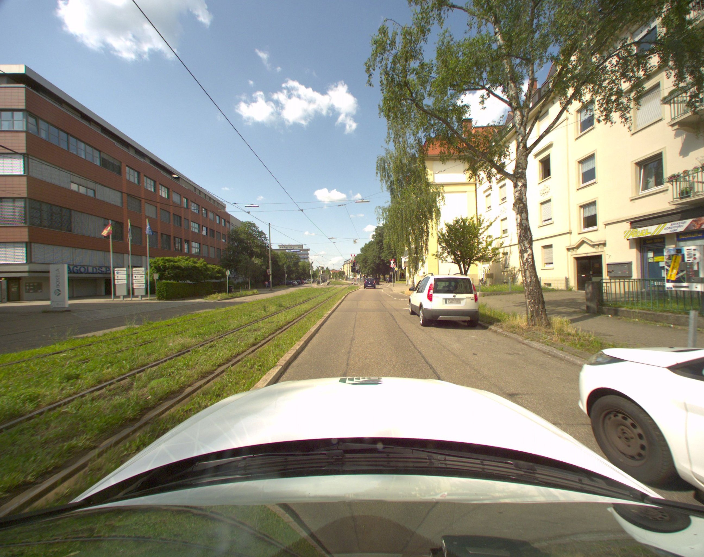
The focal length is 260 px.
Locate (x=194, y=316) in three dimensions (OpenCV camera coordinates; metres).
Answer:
(-7.30, 1.77, 11.82)

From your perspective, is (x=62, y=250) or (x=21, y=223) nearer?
(x=21, y=223)

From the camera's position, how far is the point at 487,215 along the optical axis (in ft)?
93.7

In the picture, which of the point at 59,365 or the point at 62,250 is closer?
the point at 59,365

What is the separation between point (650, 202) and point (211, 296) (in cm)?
3078

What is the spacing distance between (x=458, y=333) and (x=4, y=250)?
136 feet

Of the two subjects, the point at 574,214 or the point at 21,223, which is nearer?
the point at 574,214

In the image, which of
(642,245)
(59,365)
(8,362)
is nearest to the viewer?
(59,365)

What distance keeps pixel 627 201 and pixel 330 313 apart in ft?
52.8

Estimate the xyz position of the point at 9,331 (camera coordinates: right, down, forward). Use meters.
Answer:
(-13.84, 2.13, 10.49)

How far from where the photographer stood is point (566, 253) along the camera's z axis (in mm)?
17639

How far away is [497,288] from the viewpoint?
18.8m

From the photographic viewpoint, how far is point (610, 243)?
571 inches

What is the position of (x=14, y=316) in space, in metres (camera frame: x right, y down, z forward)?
(-18.28, 2.07, 14.08)

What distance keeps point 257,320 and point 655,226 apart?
17825 mm

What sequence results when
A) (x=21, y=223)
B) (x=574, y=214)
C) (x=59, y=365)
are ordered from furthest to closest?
(x=21, y=223) → (x=574, y=214) → (x=59, y=365)

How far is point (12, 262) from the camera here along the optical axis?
25240 millimetres

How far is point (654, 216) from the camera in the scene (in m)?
12.0

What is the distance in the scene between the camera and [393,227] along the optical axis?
71.0 feet

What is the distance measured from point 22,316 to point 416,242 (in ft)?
77.6

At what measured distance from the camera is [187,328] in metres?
8.81

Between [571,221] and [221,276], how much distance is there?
110ft

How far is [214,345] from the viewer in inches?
245
